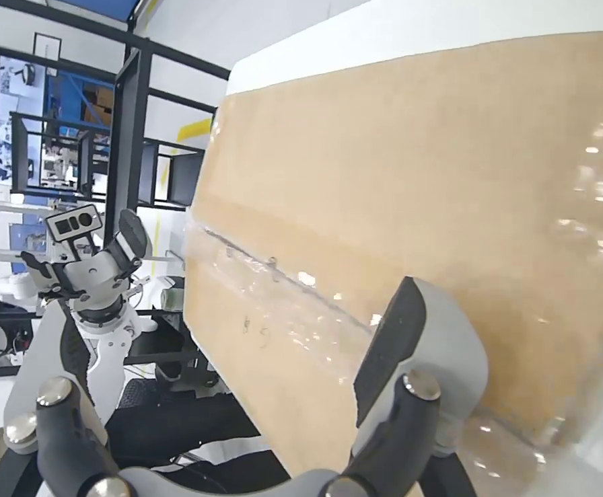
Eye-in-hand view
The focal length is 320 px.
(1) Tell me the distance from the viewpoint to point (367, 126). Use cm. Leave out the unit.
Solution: 15.8
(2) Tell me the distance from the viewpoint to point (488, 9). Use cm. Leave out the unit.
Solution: 30.0
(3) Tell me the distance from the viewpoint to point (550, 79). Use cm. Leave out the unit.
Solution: 12.1
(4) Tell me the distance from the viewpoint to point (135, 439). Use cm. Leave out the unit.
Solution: 73.0
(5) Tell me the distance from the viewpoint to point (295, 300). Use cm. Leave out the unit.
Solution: 18.7
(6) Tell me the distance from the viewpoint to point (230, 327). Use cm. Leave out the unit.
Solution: 26.8
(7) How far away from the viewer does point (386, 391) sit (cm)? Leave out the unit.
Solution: 7.8
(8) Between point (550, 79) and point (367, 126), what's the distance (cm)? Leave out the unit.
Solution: 6.6
